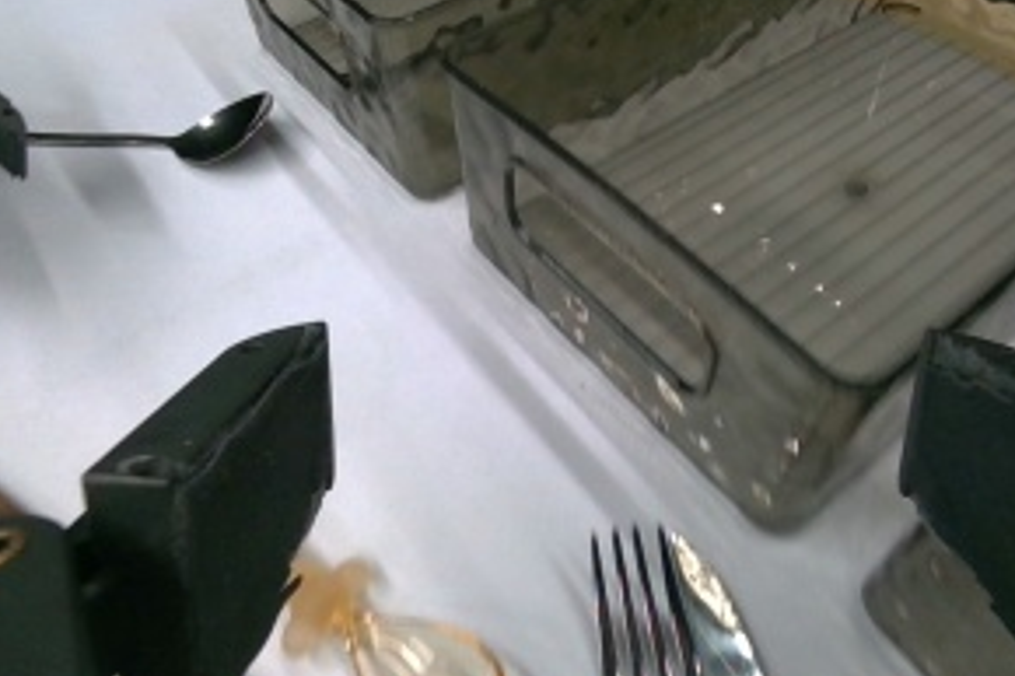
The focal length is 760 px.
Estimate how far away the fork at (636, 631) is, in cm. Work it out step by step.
Real size ~ 2.2 cm
Opposite edges: (598, 636), (685, 625)
Size in pixels = sqrt((685 - 598)**2 + (636 - 625)**2) = 88 px
Depth = focal length * real size / size in pixels = 760 * 2.2 / 88 = 19.0 cm
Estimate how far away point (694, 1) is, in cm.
28.1
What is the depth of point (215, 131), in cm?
31.5
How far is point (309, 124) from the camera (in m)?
0.33
